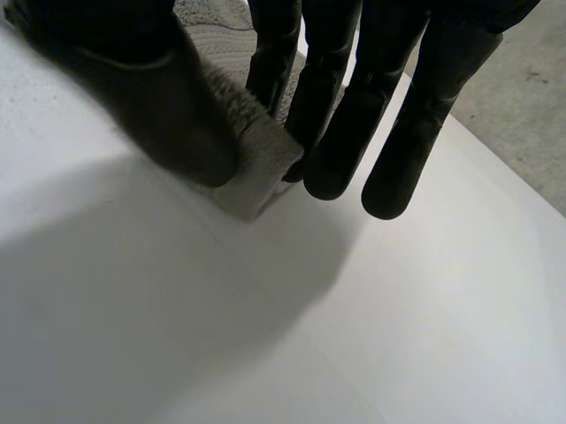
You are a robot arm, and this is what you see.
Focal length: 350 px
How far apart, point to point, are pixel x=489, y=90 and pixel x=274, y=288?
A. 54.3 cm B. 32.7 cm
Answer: A
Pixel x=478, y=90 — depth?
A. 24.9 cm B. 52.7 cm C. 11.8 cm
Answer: B
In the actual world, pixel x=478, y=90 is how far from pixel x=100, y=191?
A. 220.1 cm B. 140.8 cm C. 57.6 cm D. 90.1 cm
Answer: C
